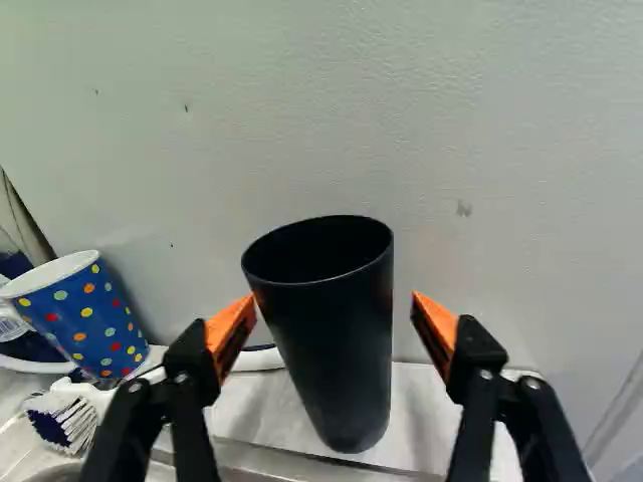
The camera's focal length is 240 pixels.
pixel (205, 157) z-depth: 20 centimetres
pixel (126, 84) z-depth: 19 centimetres
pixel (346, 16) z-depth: 14 centimetres
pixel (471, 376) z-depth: 11 centimetres
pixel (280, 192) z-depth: 20 centimetres
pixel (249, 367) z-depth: 26 centimetres
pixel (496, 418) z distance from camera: 10 centimetres
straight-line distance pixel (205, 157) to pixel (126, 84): 8 centimetres
